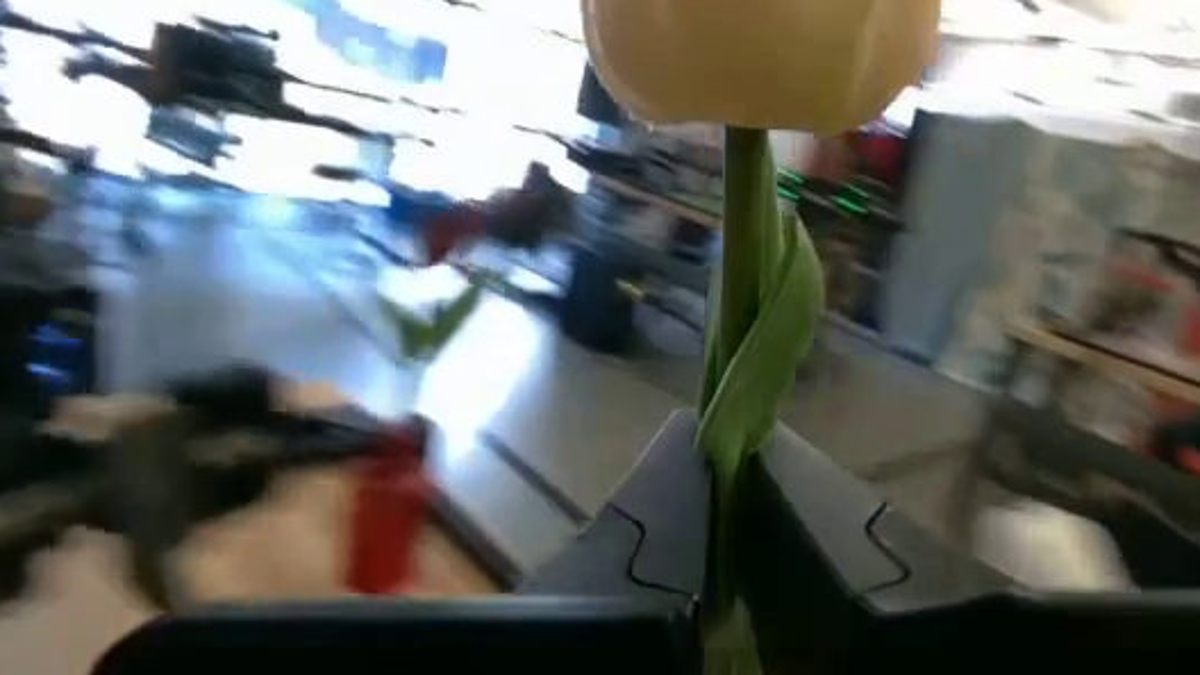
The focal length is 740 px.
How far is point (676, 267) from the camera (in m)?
3.675
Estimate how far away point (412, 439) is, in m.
0.548
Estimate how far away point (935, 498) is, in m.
3.009
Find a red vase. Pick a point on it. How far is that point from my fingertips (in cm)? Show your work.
Where the fingertips would meet: pixel (735, 448), depth: about 10.9 cm
Red vase: pixel (392, 487), depth: about 53.2 cm
Ahead = object depth - fingertip depth = 53.2 - 10.9 = 42.3 cm
Right of the fingertips: about -20.7 cm
Down from the fingertips: about 10.1 cm
Straight-line distance = sqrt(ahead^2 + right^2 + down^2) = sqrt(42.3^2 + (-20.7)^2 + 10.1^2) = 48.2 cm
